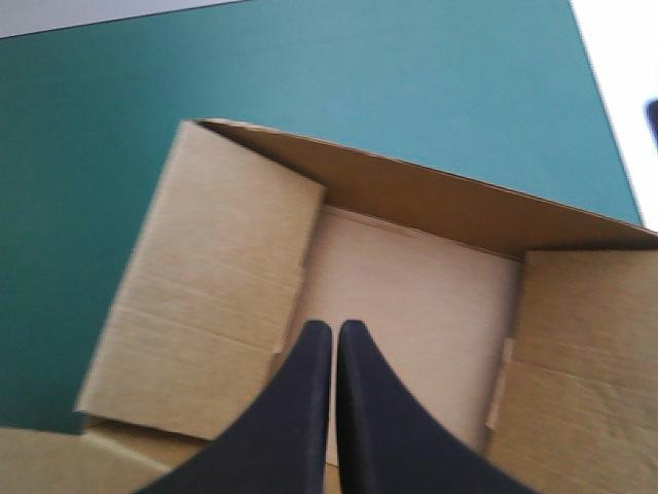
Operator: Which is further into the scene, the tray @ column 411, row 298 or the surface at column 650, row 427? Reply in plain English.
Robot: The tray @ column 411, row 298 sits farther back.
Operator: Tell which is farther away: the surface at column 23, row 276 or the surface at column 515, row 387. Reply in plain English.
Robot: The surface at column 23, row 276.
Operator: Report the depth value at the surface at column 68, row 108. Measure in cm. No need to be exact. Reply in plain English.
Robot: The camera is 46 cm from the surface at column 68, row 108.
